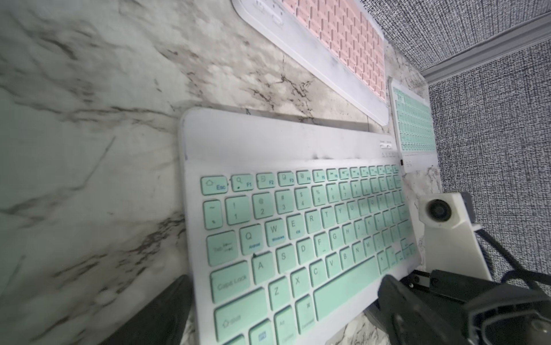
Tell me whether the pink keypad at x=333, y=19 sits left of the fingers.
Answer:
No.
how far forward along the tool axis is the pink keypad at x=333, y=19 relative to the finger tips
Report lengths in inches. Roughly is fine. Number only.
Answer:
7
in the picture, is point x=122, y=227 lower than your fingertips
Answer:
No.
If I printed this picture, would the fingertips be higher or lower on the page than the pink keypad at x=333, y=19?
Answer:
Lower.
